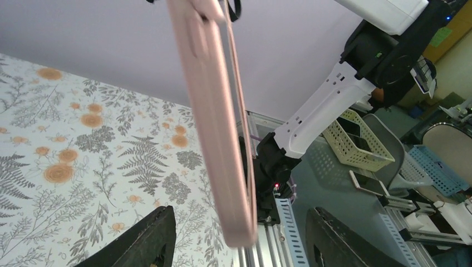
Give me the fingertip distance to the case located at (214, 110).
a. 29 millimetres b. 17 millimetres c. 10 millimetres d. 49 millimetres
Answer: d
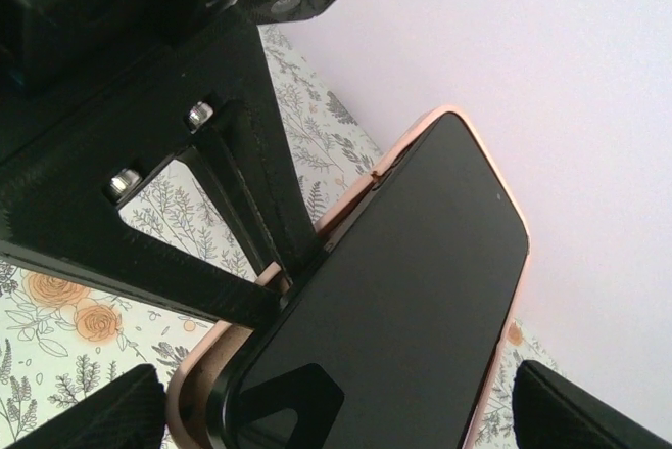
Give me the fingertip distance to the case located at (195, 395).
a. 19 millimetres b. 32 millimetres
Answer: b
